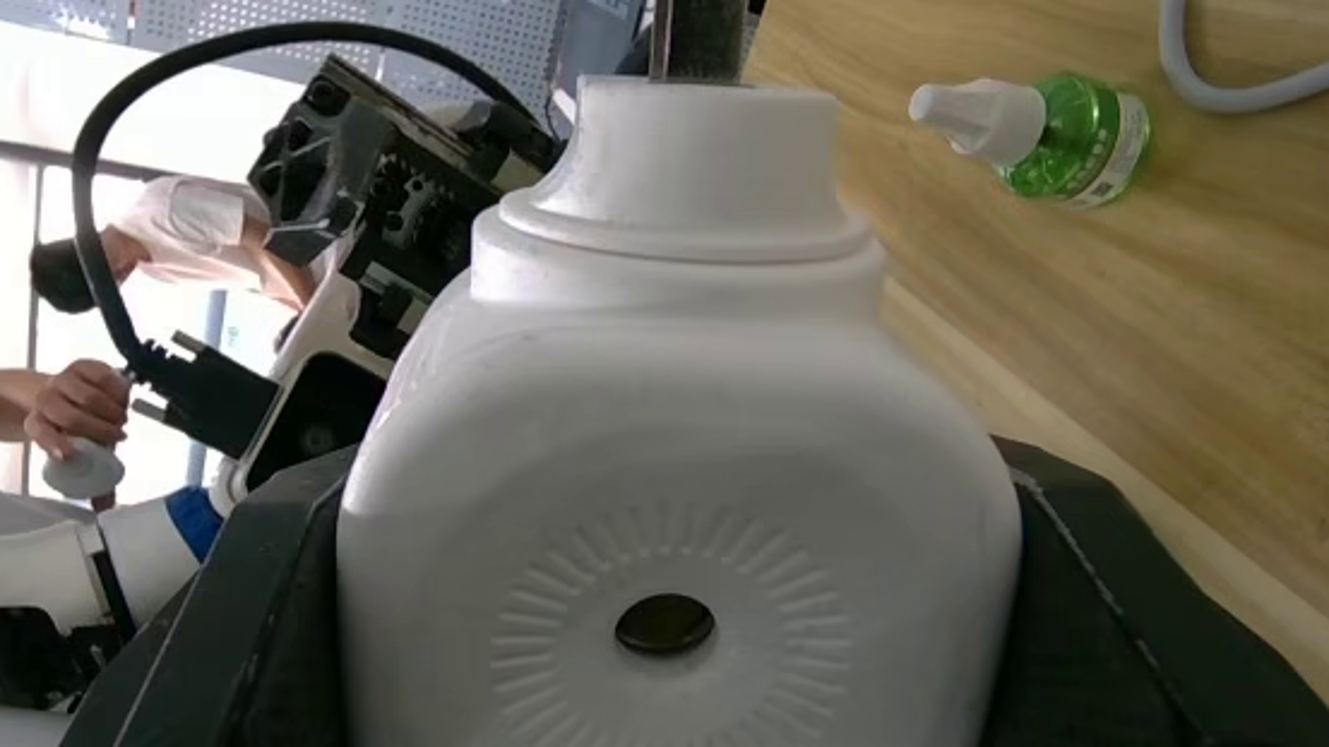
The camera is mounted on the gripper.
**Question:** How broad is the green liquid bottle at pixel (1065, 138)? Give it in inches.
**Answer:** 1.5

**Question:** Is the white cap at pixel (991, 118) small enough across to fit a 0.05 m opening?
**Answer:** Yes.

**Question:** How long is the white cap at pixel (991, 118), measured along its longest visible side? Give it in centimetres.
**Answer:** 4.5

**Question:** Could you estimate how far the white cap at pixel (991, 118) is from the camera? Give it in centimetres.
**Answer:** 32.0

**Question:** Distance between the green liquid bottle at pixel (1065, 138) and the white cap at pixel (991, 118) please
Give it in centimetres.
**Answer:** 2.8

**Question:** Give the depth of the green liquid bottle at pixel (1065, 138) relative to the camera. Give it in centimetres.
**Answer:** 32.3

